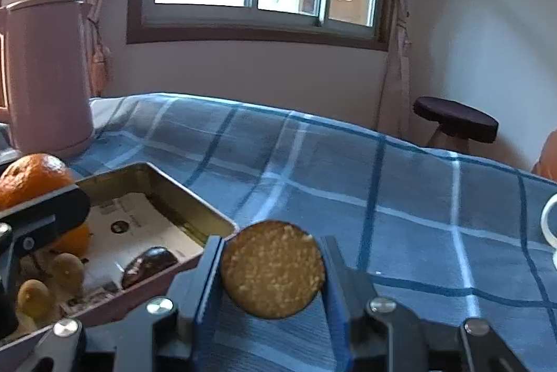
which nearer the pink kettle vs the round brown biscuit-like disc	round brown biscuit-like disc
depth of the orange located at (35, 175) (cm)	11.1
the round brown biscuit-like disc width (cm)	3.3
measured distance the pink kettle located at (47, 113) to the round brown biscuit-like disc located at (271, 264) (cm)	41.4
